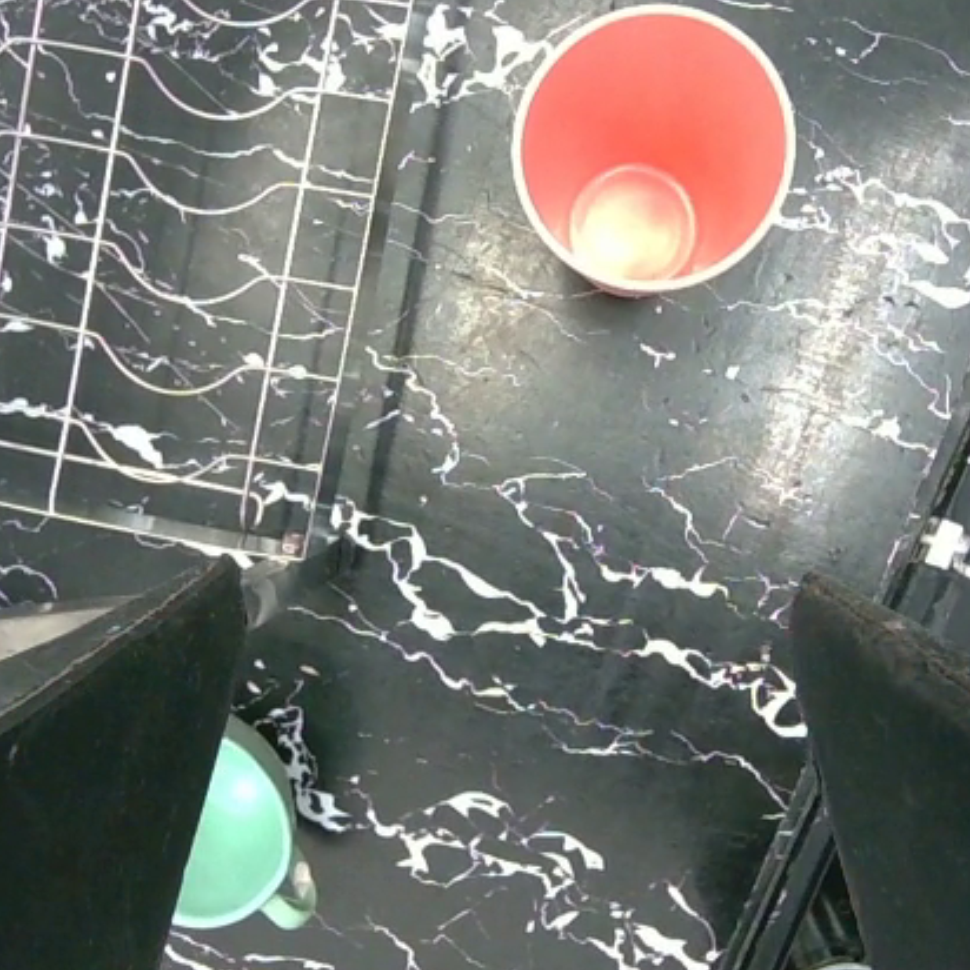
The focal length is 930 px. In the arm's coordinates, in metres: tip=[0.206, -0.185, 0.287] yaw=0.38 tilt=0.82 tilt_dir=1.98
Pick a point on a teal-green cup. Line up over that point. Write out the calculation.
Teal-green cup: at (236, 844)
Where the gripper would land: (542, 488)
Gap right in the image ≈ -0.128 m
Gap up in the image ≈ -0.151 m
Image right, in the arm's axes = (cos(yaw), sin(yaw)) = (cos(0.38), sin(0.38)) = (0.929, 0.371)
Image up, in the arm's axes = (-sin(yaw), cos(yaw)) = (-0.371, 0.929)
Move = gap right · image right + gap up · image up = -0.128 · (0.929, 0.371) + (-0.151) · (-0.371, 0.929) = (-0.063, -0.188) m
Target = tip + move = (0.206, -0.185) + (-0.063, -0.188) = (0.143, -0.373) m
Length of the move = √((-0.063)² + (-0.188)²) = 0.198 m
Lined up before moving (within 0.02 m)? 0.198 ≥ 0.02, so no
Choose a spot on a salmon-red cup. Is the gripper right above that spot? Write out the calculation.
Salmon-red cup: at (650, 137)
Where the gripper would land: (542, 488)
Gap right in the image ≈ 0.044 m
Gap up in the image ≈ 0.144 m
Image right, in the arm's axes = (cos(yaw), sin(yaw)) = (cos(0.38), sin(0.38)) = (0.929, 0.371)
Image up, in the arm's axes = (-sin(yaw), cos(yaw)) = (-0.371, 0.929)
Move = gap right · image right + gap up · image up = 0.044 · (0.929, 0.371) + 0.144 · (-0.371, 0.929) = (-0.013, 0.150) m
Target = tip + move = (0.206, -0.185) + (-0.013, 0.150) = (0.193, -0.035) m
Length of the move = √((-0.013)² + 0.150²) = 0.151 m
Lined up (within 0.02 m)? 0.151 ≥ 0.02, so no
